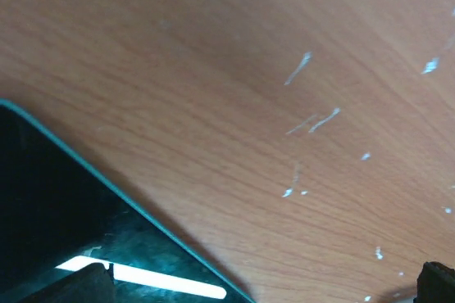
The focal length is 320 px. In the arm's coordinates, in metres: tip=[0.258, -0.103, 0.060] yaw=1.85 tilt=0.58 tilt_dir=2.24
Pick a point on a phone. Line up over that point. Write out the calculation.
Phone: pixel (66, 220)
Where the gripper would land: (201, 222)
Gap right in the picture: about -0.050 m
Gap up in the picture: about 0.014 m
Picture right, in the arm's axes = (cos(yaw), sin(yaw)) = (cos(1.85), sin(1.85)) = (-0.276, 0.961)
Picture up, in the arm's axes = (-sin(yaw), cos(yaw)) = (-0.961, -0.276)
Move = gap right * picture right + gap up * picture up = -0.050 * (-0.276, 0.961) + 0.014 * (-0.961, -0.276) = (0.000, -0.052) m
New position = tip + move = (0.258, -0.103) + (0.000, -0.052) = (0.258, -0.155) m
Length of the move = sqrt(0.000^2 + (-0.052)^2) = 0.052 m
Lined up before moving (within 0.02 m)? 0.052 >= 0.02, so no
